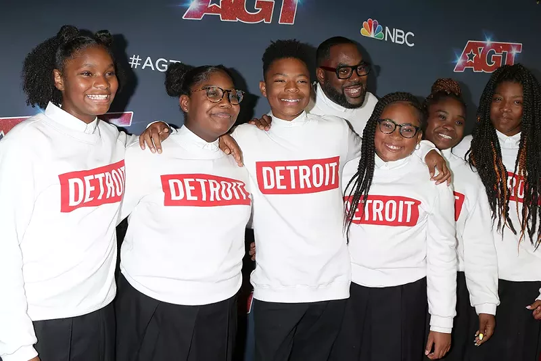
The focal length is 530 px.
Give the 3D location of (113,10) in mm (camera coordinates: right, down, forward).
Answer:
(-759, -821, 2561)

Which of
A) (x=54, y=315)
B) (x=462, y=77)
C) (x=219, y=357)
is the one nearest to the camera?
(x=54, y=315)

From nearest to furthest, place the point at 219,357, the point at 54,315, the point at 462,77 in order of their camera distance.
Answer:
1. the point at 54,315
2. the point at 219,357
3. the point at 462,77

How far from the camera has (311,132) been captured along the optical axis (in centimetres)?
209

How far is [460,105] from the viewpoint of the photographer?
7.50 ft

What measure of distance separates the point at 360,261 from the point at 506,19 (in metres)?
2.15

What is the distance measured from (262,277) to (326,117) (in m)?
0.70

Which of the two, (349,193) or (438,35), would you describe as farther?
(438,35)

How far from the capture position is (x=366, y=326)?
2055 millimetres

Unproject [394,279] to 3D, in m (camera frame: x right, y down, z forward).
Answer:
(0.47, 0.38, 2.01)

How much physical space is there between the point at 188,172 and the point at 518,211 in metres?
1.39

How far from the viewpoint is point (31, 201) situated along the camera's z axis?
1568mm

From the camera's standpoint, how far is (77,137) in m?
1.73

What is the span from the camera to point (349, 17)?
9.86 ft

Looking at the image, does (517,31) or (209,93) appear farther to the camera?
(517,31)

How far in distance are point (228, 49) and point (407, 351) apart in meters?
1.70

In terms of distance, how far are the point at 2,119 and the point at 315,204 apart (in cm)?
153

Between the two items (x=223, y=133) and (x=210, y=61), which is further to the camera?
(x=210, y=61)

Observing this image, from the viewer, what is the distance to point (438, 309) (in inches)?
79.2

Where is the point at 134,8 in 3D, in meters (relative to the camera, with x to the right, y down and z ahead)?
(-0.67, -0.84, 2.59)

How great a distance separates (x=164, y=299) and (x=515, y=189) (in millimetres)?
1498

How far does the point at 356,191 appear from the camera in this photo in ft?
6.79

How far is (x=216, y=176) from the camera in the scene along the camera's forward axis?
1926 mm
